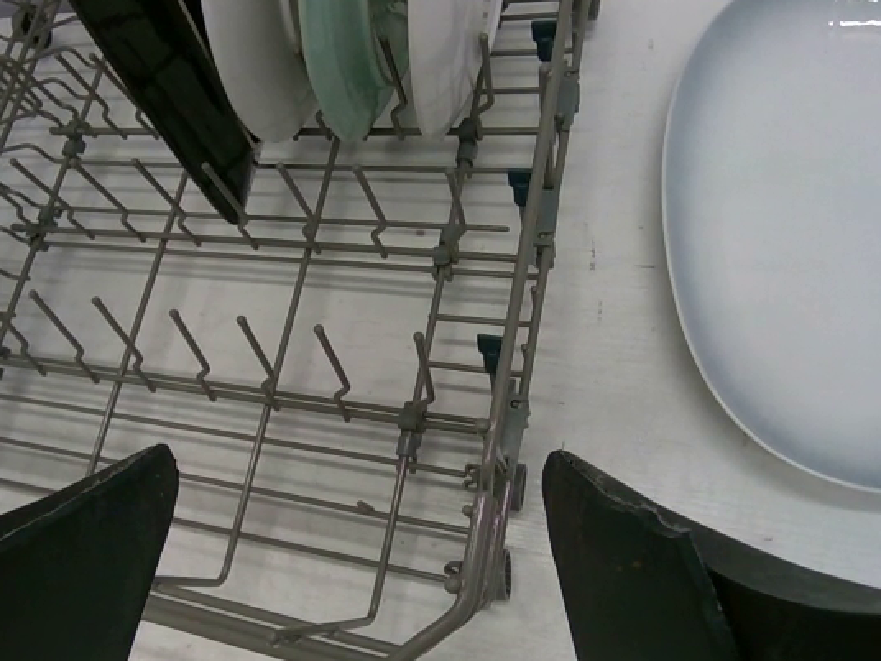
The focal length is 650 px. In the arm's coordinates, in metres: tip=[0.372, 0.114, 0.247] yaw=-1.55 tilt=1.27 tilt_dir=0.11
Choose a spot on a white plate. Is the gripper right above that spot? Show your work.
White plate: pixel (788, 132)
Going straight down, the gripper lands at: (482, 567)
Error right in the image ≈ 0.197 m
Error up in the image ≈ 0.250 m
Image right, in the arm's axes = (cos(yaw), sin(yaw)) = (cos(-1.55), sin(-1.55)) = (0.021, -1.000)
Image up, in the arm's axes = (-sin(yaw), cos(yaw)) = (1.000, 0.021)
Move = error right × image right + error up × image up = 0.197 × (0.021, -1.000) + 0.250 × (1.000, 0.021) = (0.254, -0.192) m
Goal = tip + move = (0.372, 0.114) + (0.254, -0.192) = (0.626, -0.078) m
Length of the move = √(0.254² + (-0.192)²) = 0.318 m
Lined up (within 0.02 m)? 0.318 ≥ 0.02, so no
